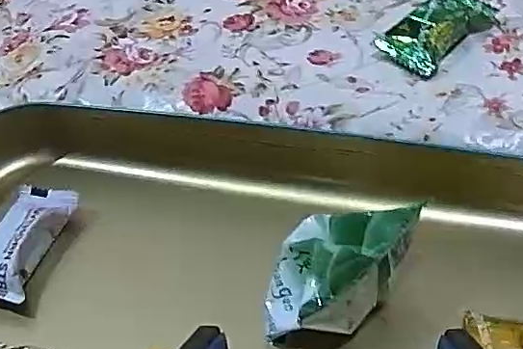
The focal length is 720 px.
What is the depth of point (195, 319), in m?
0.268
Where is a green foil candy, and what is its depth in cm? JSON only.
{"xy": [432, 29], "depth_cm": 32.2}
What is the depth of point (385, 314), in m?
0.263
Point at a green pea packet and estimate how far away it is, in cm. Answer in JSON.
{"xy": [336, 264], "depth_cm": 24.8}
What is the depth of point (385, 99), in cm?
30.5
